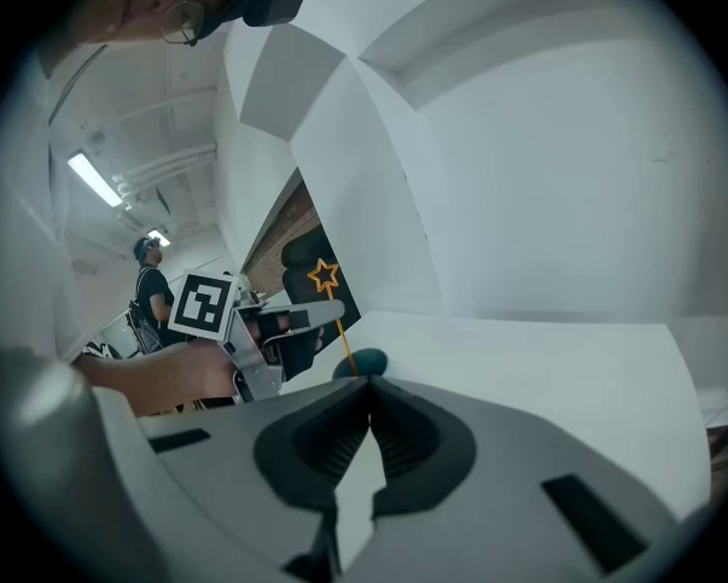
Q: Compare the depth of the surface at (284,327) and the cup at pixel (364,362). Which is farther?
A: Given the surface at (284,327) and the cup at pixel (364,362), the farther one from the lens is the cup at pixel (364,362).
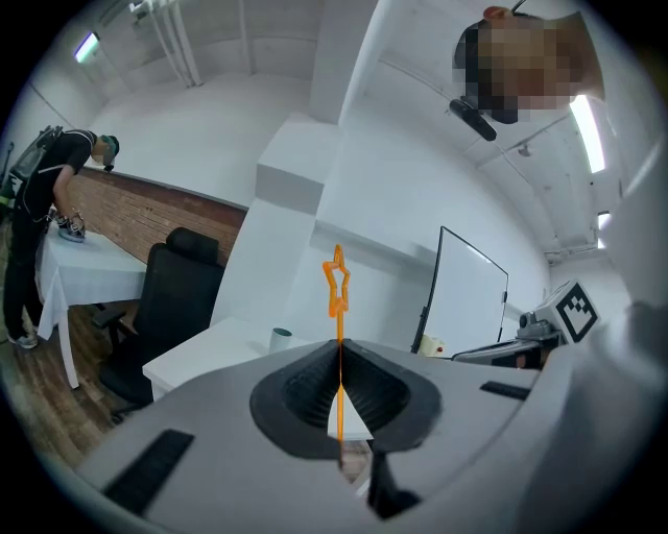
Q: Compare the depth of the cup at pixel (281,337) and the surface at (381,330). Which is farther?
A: Given the cup at pixel (281,337) and the surface at (381,330), the farther one from the lens is the surface at (381,330).
